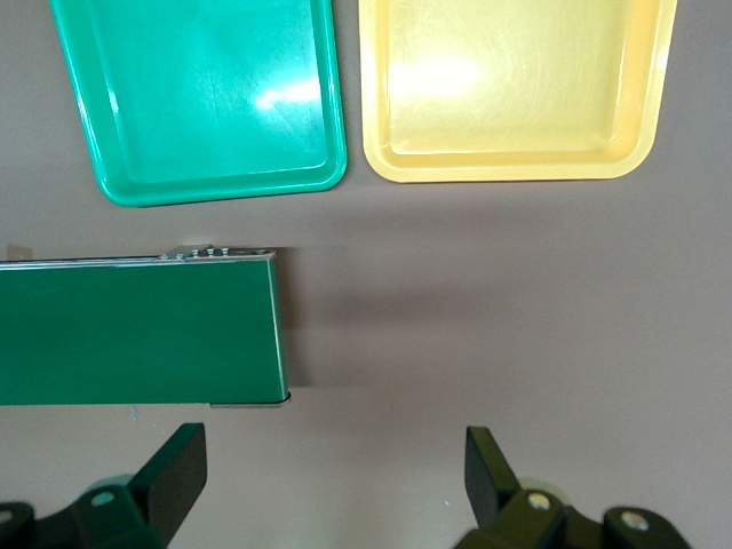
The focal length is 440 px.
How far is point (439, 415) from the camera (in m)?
0.525
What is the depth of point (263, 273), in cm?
41.5
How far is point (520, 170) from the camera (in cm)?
41.8
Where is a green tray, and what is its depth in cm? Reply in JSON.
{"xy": [209, 97], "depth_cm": 43.3}
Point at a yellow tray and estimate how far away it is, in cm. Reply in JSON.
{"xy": [486, 90], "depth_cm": 41.8}
